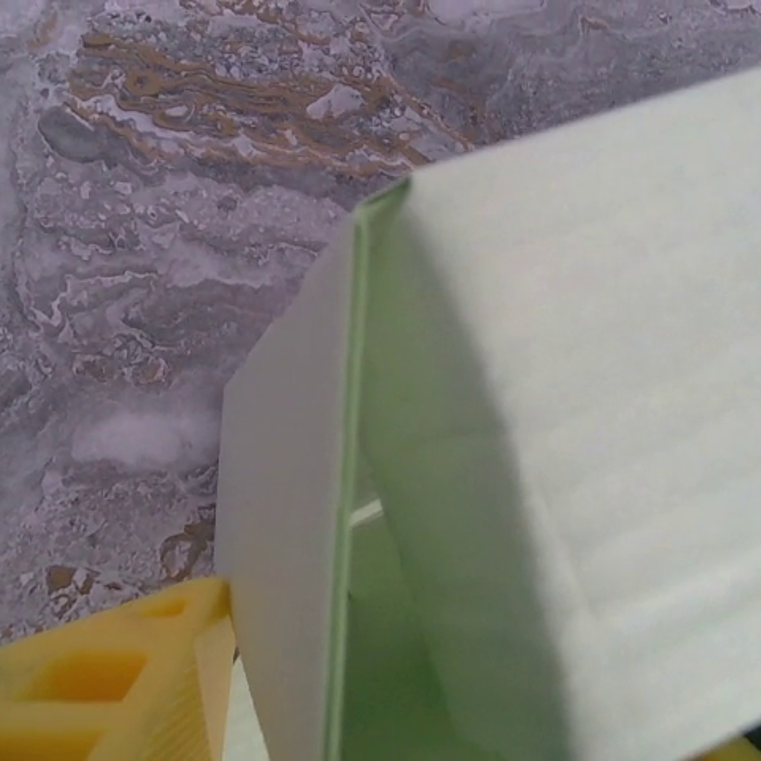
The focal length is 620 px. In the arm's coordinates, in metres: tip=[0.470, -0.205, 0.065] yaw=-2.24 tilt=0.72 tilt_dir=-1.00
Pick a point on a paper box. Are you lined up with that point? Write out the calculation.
Paper box: at (523, 476)
Where the gripper would land if it went straight down: (276, 588)
Gap right in the picture ~ 0.004 m
Gap up in the picture ~ 0.017 m
Picture right, in the arm's axes = (cos(yaw), sin(yaw)) = (cos(-2.24), sin(-2.24)) = (-0.620, -0.784)
Picture up, in the arm's axes = (-sin(yaw), cos(yaw)) = (0.784, -0.620)
Move = gap right * picture right + gap up * picture up = 0.004 * (-0.620, -0.784) + 0.017 * (0.784, -0.620) = (0.011, -0.014) m
Target = tip + move = (0.470, -0.205) + (0.011, -0.014) = (0.481, -0.219) m
Distance to move = sqrt(0.011**2 + (-0.014)**2) = 0.018 m
Lined up (within 0.02 m)? 0.018 < 0.02, so yes
